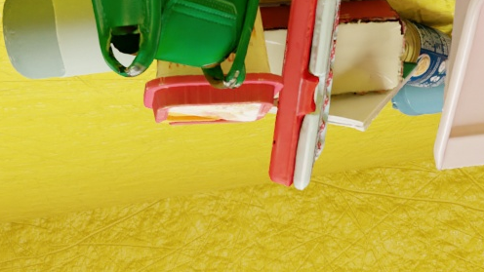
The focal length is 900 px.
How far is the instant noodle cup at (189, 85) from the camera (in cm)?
78.9
